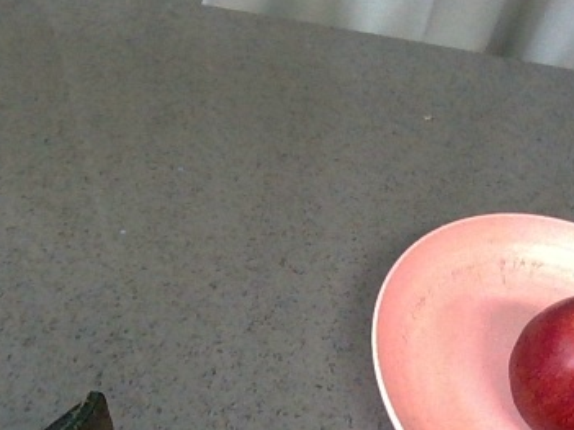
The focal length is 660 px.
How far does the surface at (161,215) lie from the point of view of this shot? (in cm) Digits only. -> 42.3
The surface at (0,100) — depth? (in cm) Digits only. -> 49.6
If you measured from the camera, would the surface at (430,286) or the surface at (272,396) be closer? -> surface at (272,396)
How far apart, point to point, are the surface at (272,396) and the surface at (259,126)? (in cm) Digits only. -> 23.5
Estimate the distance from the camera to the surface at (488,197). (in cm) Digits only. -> 47.2
